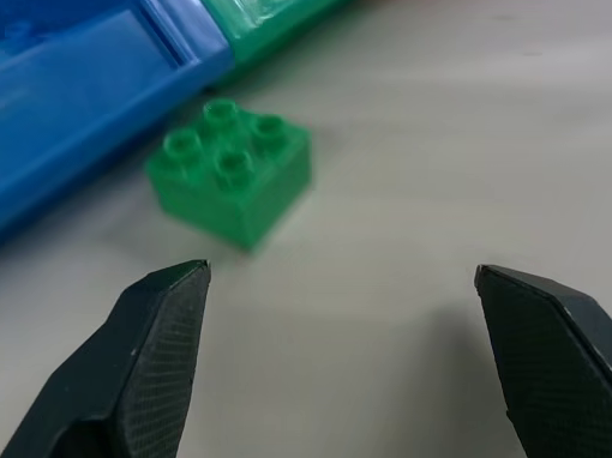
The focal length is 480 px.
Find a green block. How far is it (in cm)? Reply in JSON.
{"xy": [231, 181], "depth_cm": 12.0}
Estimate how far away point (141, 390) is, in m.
0.064
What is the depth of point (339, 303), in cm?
11.7
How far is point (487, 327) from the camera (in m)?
0.101
